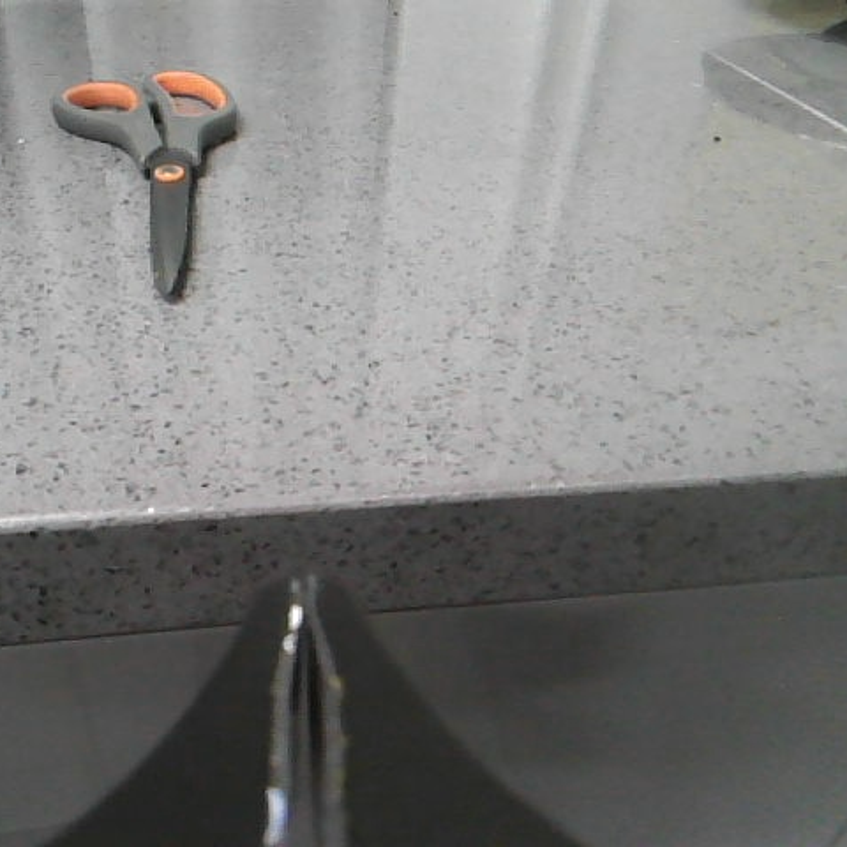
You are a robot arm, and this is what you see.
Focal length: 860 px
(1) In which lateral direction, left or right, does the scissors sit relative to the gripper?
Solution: Left.
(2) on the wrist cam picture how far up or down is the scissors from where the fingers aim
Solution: 5.5 centimeters up.
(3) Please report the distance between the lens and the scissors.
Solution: 36.4 centimeters.
